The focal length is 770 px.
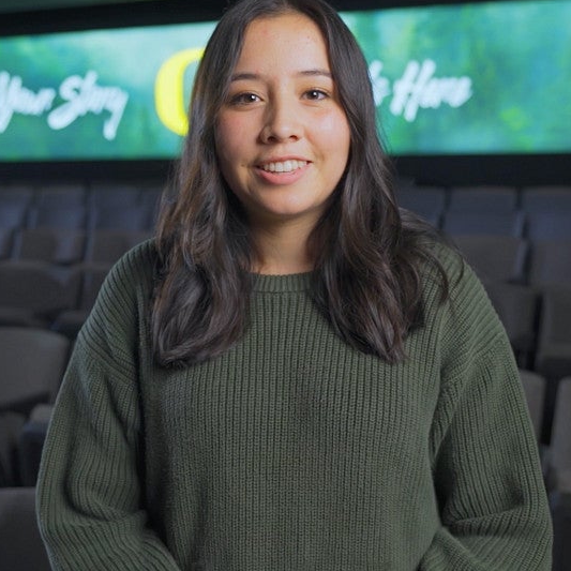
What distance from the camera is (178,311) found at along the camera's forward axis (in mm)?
724

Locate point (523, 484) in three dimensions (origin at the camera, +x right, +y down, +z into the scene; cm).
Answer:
(22, 18, 71)

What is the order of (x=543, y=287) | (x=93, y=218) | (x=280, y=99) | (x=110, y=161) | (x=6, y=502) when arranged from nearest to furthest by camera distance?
(x=280, y=99) → (x=6, y=502) → (x=543, y=287) → (x=93, y=218) → (x=110, y=161)

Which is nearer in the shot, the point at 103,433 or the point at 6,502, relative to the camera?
the point at 103,433

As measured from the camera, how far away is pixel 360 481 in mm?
681

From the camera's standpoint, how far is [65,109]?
604 cm

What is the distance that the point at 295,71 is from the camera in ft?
2.25

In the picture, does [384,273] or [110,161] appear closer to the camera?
[384,273]

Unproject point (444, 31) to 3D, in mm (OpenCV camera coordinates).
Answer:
(1019, -1632, 4939)

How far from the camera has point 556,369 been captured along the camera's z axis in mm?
1706

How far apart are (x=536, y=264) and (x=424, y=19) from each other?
109 inches

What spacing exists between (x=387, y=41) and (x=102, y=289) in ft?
15.4

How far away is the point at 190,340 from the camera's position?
0.70 m

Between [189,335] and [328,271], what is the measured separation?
0.47 ft

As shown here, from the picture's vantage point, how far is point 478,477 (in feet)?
2.38

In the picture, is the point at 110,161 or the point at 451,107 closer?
the point at 451,107

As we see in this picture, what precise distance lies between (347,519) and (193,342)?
0.21 meters

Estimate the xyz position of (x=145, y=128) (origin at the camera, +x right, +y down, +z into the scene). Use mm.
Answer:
(-1059, -1188, 5830)

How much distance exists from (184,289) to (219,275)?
0.04m

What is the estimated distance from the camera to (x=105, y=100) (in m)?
5.94

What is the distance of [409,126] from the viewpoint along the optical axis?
5.07 m

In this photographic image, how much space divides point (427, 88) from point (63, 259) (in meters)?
2.67

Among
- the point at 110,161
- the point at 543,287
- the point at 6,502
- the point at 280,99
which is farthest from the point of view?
the point at 110,161
